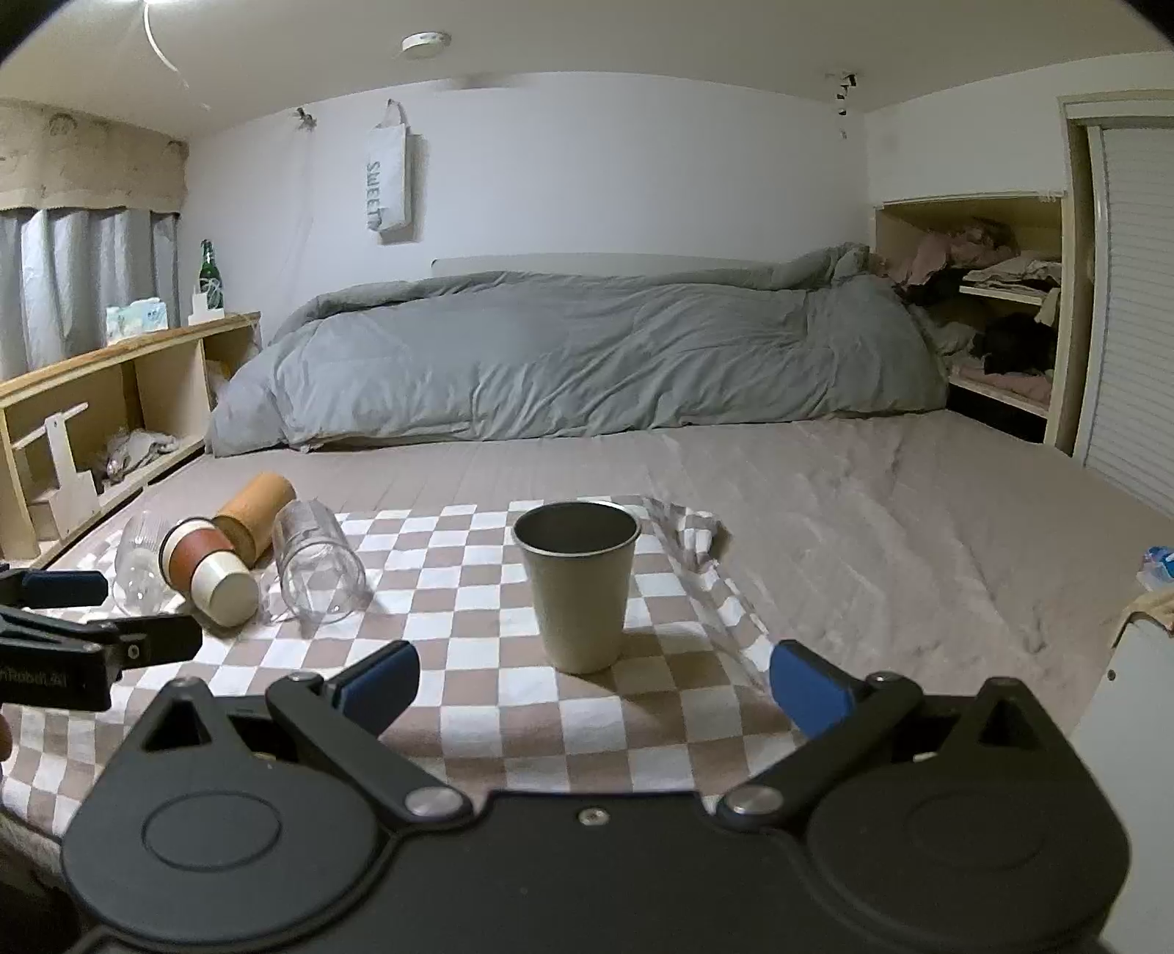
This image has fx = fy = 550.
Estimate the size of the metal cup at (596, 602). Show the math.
Physical span ≈ 11.7 cm
Endpoints: (568, 501), (613, 663)
Span in pixels = √((613 - 568)² + (663 - 501)²) = 168 px
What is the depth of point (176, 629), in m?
0.163
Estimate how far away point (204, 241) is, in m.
1.185
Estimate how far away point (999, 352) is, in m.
1.197
